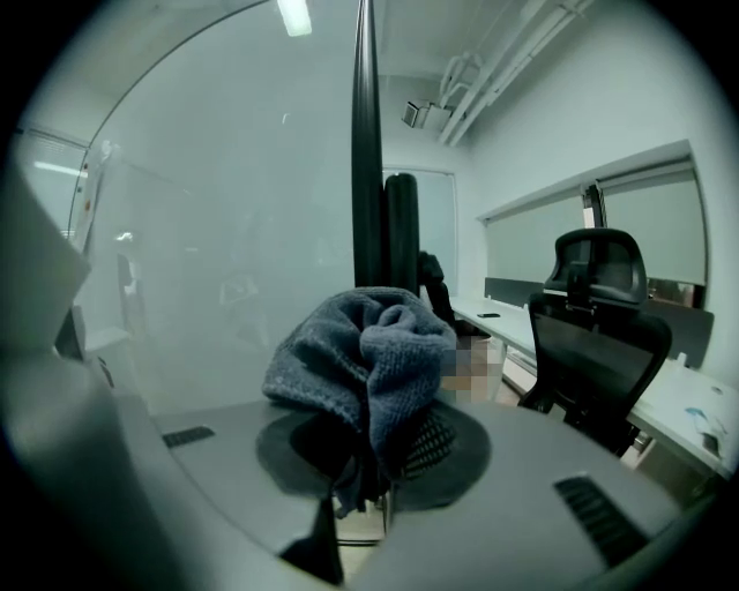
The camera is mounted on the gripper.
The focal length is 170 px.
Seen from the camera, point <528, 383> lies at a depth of 4.4 feet.
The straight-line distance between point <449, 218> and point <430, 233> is 1.1 feet.
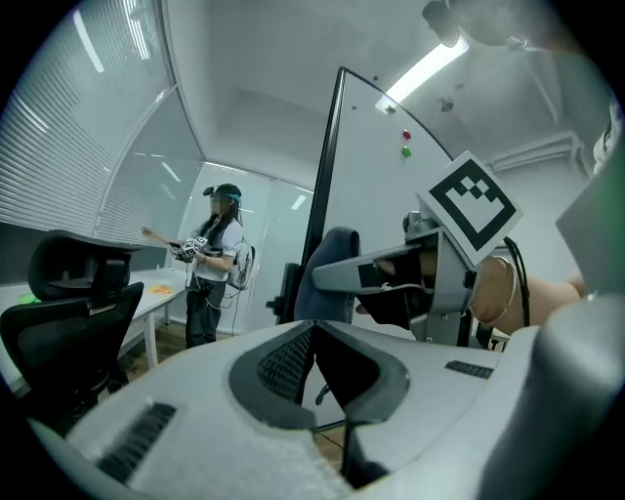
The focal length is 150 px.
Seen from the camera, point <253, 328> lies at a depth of 6.1 feet.
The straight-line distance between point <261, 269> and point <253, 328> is 2.9 feet.
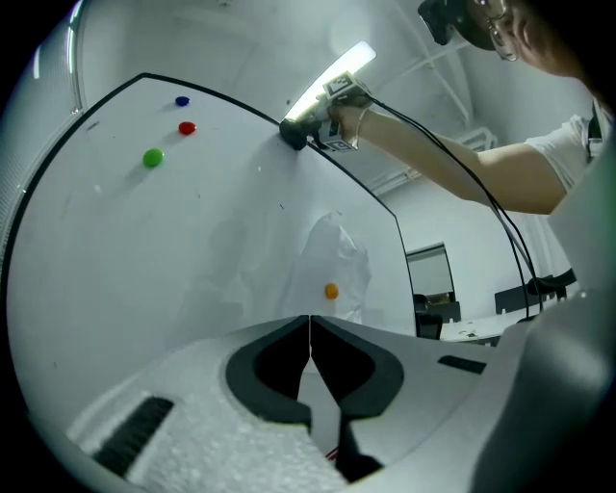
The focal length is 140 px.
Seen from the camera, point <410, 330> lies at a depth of 1.7 feet.
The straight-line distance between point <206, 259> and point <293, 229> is 0.5 feet.
